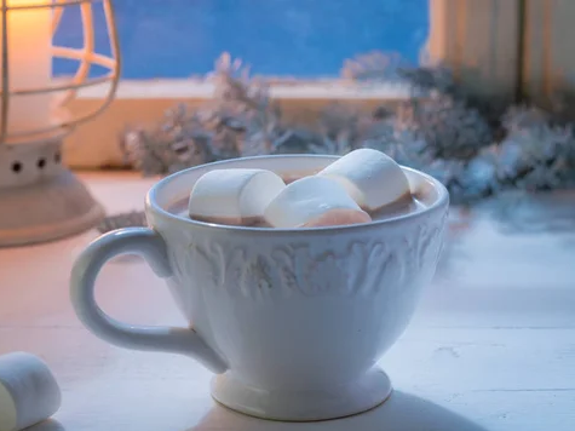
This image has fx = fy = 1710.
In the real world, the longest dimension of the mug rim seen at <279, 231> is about 10.4 cm.
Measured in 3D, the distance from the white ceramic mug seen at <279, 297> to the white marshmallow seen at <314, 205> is 3.4 cm.
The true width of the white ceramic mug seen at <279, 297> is 11.7 cm.
